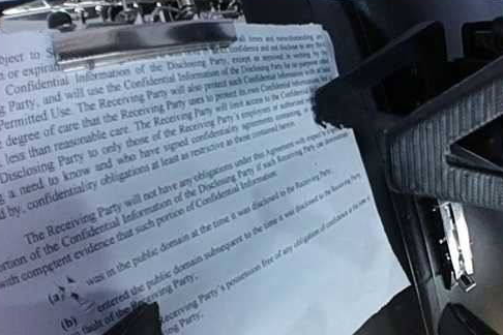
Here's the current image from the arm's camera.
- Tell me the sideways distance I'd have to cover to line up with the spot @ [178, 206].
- That's 4.0 cm to the left.
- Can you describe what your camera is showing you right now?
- A sheet of white paper covered in printed black text lies at an angle on a dark surface, with a shiny metal clip across its top edge. A black, ridged gripper finger reaches in from the right, close to the paper's edge. More metal hardware is visible at the top and on the right side.
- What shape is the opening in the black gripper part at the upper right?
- Roughly triangular
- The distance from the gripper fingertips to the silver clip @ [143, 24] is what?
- 10.9 cm.
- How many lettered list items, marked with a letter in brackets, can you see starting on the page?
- Two
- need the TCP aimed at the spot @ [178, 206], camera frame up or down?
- That's a move up.
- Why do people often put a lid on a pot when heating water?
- A lid traps heat and steam, so the water boils sooner.
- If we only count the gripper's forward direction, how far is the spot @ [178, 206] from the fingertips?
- 2.9 cm forward.
